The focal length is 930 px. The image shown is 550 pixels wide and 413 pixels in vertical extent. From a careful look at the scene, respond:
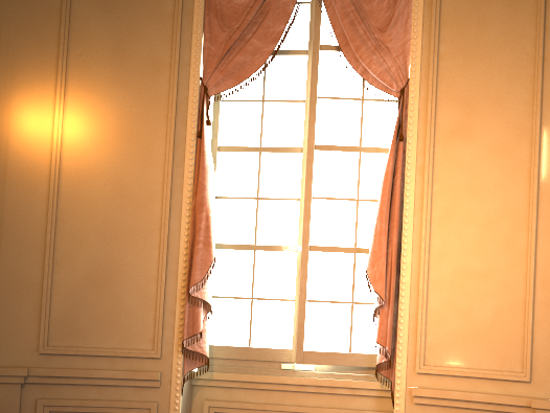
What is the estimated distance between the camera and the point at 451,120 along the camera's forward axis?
528 centimetres

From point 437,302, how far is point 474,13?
1.67 metres

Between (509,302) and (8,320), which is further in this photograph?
(8,320)

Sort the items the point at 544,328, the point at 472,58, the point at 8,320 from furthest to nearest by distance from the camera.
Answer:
the point at 8,320 → the point at 472,58 → the point at 544,328

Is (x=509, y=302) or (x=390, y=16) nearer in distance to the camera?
(x=509, y=302)

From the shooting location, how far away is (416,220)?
5320mm

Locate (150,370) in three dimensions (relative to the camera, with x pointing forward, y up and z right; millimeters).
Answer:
(5676, -989, -744)

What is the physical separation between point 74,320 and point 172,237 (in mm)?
748

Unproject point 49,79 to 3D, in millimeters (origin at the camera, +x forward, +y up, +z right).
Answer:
(5841, 746, -1324)

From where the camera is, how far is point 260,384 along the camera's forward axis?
226 inches

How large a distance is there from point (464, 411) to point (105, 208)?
2465 mm

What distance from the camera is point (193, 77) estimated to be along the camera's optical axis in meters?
5.86

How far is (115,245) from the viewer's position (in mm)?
5766

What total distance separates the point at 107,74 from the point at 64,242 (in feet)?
3.42

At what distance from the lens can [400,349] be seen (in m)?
5.25

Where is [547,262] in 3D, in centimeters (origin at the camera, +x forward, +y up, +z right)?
(480, -30, 145)

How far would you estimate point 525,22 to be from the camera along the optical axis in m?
5.08

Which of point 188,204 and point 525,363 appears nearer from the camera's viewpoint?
point 525,363

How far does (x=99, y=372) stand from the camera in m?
5.63

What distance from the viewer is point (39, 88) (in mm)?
5825

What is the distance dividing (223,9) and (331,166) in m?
1.17

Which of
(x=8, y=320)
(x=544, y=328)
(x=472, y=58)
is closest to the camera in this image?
(x=544, y=328)

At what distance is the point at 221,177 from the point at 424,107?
1.42 m
